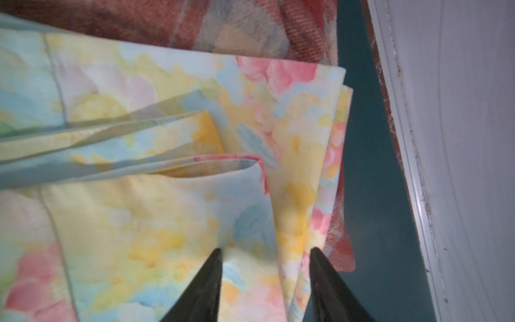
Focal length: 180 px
Q1. The floral skirt located at column 166, row 209: left or right of the hand?
A1. Left.

Q2. How big is the gap between the gripper tips and the red-brown plaid skirt located at column 223, row 25? Measure in centimeters. No need to be exact.
A2. 12 cm.

Q3. What depth does the camera see the floral skirt located at column 166, row 209 at? Measure in centimeters. No need to be exact.
A3. 9 cm.

